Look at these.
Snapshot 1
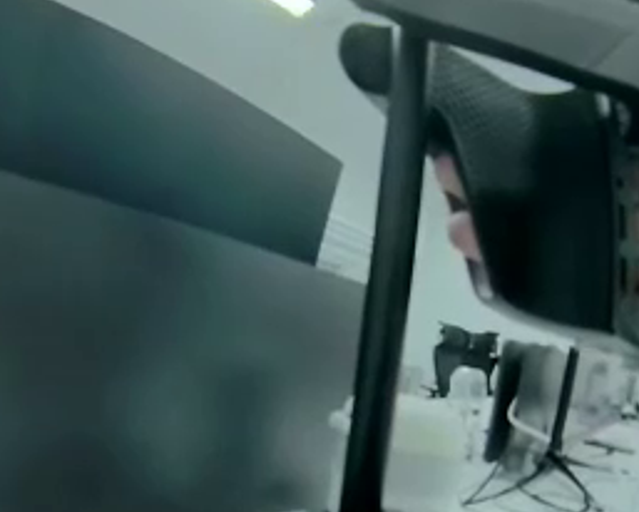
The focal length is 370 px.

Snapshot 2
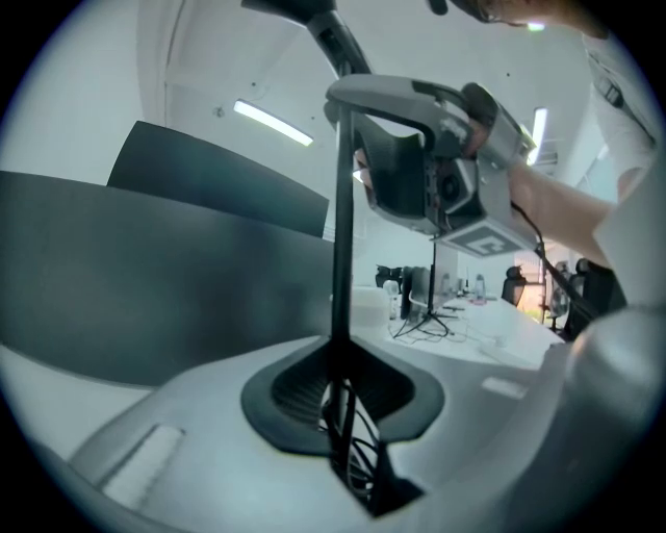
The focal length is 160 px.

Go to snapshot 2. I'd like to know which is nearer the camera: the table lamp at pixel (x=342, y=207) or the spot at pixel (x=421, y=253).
the table lamp at pixel (x=342, y=207)
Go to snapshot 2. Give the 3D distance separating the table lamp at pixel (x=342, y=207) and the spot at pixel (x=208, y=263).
They're about 19.0 cm apart.
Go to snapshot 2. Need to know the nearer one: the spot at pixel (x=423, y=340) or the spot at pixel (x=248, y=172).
Closer: the spot at pixel (x=248, y=172)
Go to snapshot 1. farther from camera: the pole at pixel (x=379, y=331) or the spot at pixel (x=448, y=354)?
The spot at pixel (x=448, y=354) is deeper.
